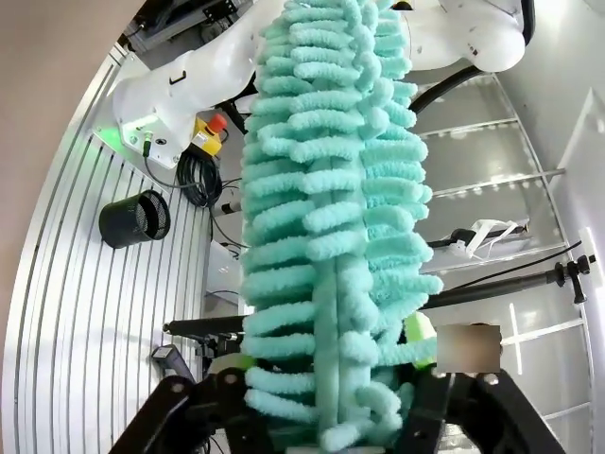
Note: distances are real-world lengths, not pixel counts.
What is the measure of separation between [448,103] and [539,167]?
3.355 ft

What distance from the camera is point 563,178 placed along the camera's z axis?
2.145 metres

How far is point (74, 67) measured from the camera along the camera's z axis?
1.067 ft

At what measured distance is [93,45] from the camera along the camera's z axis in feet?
1.166

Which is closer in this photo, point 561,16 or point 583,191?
point 561,16

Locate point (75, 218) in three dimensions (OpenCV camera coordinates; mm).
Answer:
(-360, -21, 460)

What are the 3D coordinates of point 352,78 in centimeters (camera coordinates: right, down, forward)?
(1.8, -5.5, 11.3)

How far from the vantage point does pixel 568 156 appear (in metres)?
2.005

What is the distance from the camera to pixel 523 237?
85.38 inches

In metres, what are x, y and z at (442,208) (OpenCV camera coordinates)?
(1.081, -0.181, 2.484)

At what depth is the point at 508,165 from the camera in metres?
2.406

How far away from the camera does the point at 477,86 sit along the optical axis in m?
2.774

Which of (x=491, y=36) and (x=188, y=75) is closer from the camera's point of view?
(x=491, y=36)

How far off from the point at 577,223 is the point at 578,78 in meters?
1.089

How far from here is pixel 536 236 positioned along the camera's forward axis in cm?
213.0

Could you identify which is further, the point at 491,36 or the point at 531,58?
the point at 531,58

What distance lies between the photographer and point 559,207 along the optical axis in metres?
2.129

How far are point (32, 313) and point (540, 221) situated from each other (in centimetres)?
283.0

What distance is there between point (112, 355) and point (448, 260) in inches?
92.48

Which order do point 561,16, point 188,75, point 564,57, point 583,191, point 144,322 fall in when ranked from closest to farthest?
point 188,75 → point 144,322 → point 561,16 → point 564,57 → point 583,191

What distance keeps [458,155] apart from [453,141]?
151mm

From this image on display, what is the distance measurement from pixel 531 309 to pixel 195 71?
2.396 meters

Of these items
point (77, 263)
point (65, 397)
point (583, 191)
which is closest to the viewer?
point (65, 397)
